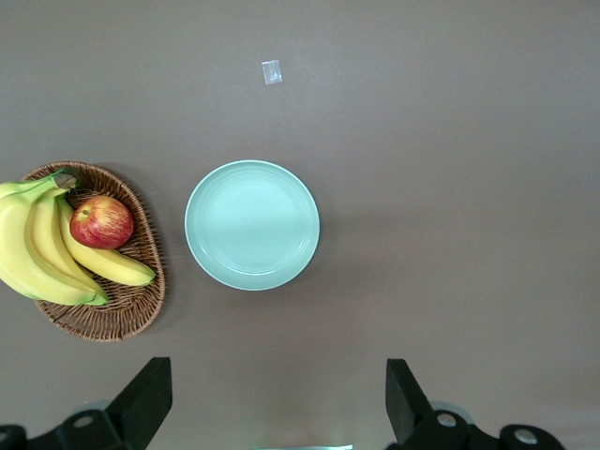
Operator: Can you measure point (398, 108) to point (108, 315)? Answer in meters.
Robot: about 0.550 meters
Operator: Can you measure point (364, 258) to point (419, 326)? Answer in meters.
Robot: about 0.153 meters
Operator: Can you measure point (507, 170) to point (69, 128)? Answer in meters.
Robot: about 0.650 meters
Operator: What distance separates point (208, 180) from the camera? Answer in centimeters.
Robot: about 52.4 centimeters
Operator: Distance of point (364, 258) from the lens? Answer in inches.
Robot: about 22.5 inches
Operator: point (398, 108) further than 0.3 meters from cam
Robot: yes
